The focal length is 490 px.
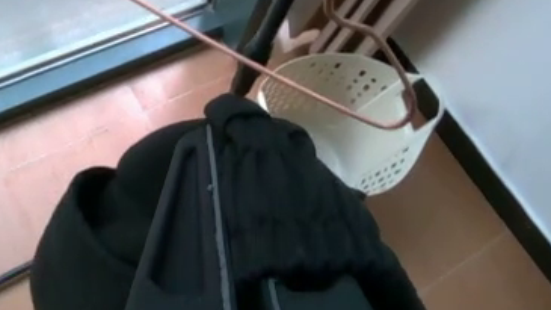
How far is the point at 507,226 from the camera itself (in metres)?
1.622

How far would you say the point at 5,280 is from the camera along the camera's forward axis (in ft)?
3.570

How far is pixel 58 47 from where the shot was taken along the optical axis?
131.3cm

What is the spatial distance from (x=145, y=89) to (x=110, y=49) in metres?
0.159

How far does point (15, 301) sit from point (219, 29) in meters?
1.002

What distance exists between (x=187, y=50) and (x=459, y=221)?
3.205 ft

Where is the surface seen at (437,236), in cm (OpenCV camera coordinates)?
(45.9, 24.0, 153.0)

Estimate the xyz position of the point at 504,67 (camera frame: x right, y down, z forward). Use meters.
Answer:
(0.568, -0.221, 1.363)

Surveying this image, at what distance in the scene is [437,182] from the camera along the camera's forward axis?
1613mm

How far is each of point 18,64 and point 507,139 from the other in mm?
1368

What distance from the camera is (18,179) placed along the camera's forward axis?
47.57 inches

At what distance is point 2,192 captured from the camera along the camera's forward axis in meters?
1.180

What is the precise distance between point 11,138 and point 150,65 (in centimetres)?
46.8

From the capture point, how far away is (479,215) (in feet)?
5.279

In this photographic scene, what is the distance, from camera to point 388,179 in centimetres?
132.8

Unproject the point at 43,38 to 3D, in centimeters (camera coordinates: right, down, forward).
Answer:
(-62.4, -31.5, 124.0)

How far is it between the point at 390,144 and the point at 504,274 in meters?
0.554

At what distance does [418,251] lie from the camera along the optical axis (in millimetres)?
1487
